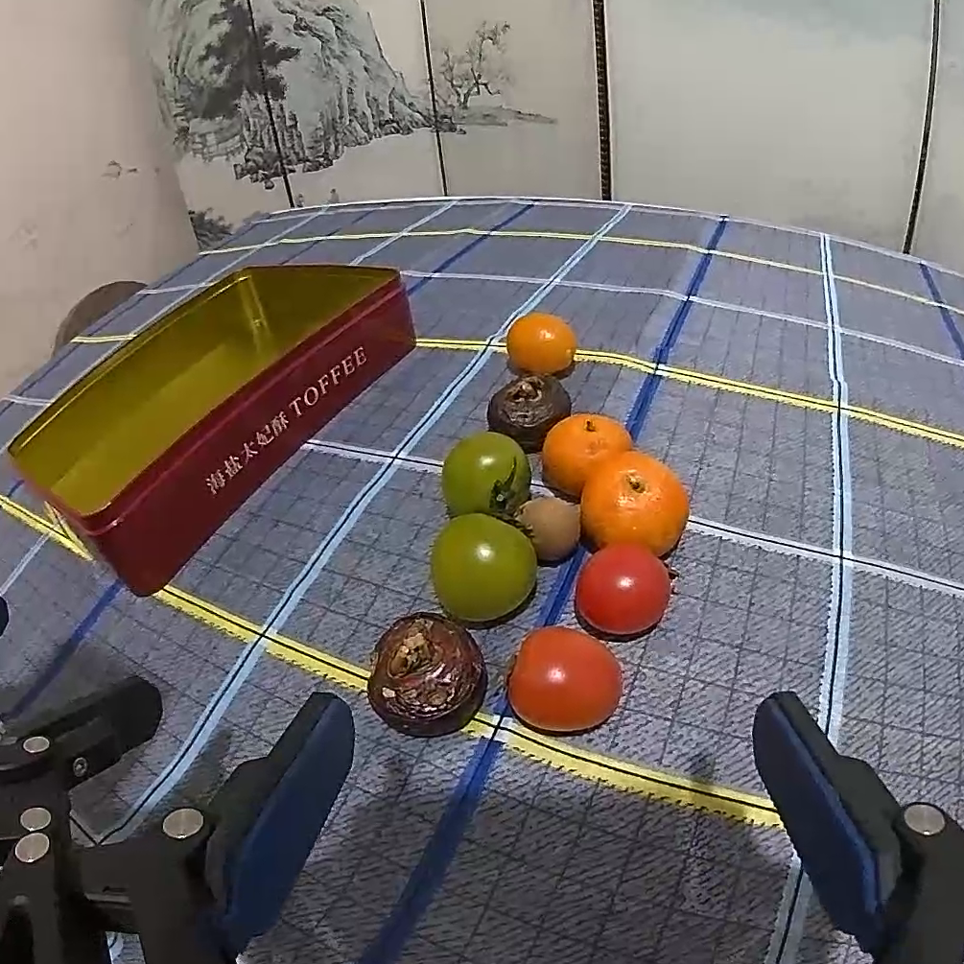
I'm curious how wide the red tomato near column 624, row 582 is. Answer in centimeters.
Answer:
3.1 cm
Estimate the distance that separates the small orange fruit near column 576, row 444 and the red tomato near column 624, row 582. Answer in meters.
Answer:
0.071 m
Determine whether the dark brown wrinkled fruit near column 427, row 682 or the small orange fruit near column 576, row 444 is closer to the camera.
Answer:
the dark brown wrinkled fruit
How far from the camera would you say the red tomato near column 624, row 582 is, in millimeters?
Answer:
187 mm
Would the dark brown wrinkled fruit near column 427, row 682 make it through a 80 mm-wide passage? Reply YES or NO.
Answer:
YES
